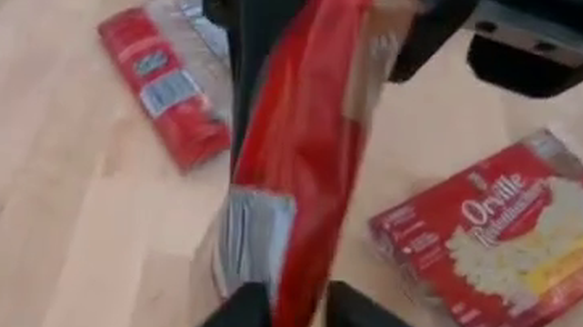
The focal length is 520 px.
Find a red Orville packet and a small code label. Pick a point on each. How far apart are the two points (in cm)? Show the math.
Red Orville packet: pixel (527, 229), depth ≈ 30.9 cm
Small code label: pixel (173, 87), depth ≈ 36.0 cm
Gap in the image plane ≈ 23.9 cm
Depth gap = 36.0 − 30.9 = 5.1 cm
Distance = √(gap in the image plane² + depth gap²) = √(23.9² + 5.1²) = 24.4 cm
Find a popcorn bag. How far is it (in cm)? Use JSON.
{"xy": [272, 234], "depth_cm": 9.9}
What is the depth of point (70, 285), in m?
0.292
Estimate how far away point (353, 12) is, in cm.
9.6
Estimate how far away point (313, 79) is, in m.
0.096
